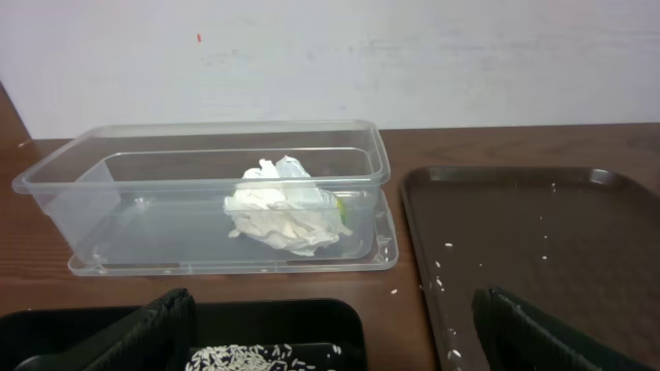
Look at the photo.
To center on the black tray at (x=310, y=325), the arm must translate left.
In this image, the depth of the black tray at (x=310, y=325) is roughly 25.1 cm.
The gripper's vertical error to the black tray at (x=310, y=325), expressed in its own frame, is 13.2 cm down.
